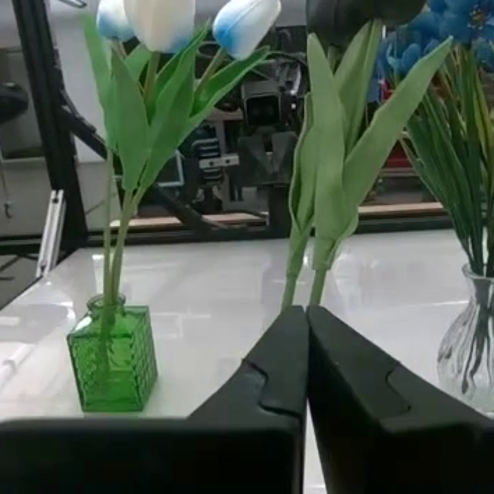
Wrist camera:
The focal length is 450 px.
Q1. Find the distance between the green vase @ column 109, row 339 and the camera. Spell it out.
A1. thirty-four centimetres

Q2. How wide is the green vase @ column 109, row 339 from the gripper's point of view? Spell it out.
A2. seven centimetres

